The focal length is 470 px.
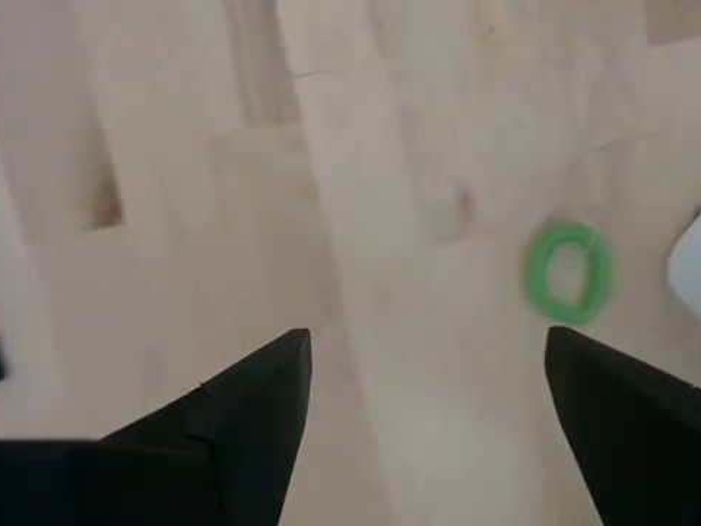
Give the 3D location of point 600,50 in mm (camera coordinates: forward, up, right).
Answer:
(235, 111, 131)

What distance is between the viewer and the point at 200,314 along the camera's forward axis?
0.231 m

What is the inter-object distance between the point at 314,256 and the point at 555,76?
0.154 m

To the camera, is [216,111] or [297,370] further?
[216,111]

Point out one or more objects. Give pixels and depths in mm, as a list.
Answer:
- green keychain [568, 273]: 243 mm

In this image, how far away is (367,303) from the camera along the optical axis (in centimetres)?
23.7

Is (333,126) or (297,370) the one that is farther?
(333,126)

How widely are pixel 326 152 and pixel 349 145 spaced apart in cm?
1.2

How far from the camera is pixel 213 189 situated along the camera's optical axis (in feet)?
0.745

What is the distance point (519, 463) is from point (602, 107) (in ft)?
0.643

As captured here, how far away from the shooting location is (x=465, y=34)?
0.230 metres

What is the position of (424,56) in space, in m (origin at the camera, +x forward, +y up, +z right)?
(0.229, 0.102, 0.037)

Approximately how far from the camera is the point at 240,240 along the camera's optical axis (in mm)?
230

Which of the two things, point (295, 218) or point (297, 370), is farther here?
point (295, 218)

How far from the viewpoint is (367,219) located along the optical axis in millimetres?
234

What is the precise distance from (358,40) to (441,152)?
6.7cm

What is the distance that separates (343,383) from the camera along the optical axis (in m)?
0.239

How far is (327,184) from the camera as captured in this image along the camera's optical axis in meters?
0.231
